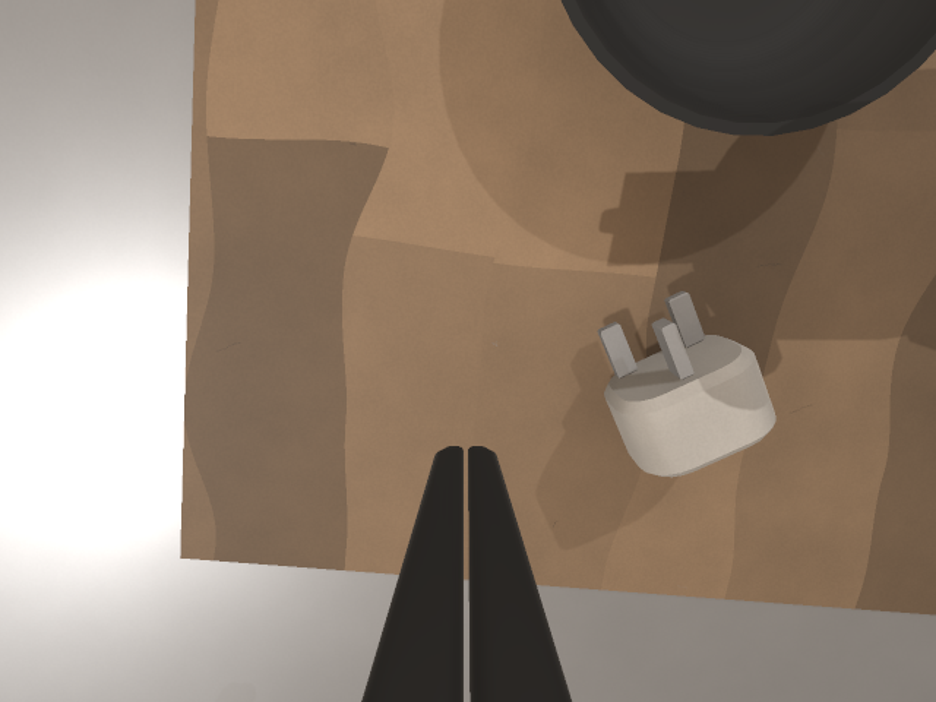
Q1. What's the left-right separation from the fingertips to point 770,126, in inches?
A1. Around 3.0 inches to the right.

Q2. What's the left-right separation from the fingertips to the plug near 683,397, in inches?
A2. Around 2.3 inches to the right.

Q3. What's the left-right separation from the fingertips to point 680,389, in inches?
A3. Around 2.3 inches to the right.

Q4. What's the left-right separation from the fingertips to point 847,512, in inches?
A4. Around 5.2 inches to the right.

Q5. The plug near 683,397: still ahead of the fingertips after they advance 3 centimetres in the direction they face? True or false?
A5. true

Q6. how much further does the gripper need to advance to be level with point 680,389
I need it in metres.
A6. 0.057 metres from the fingertips.

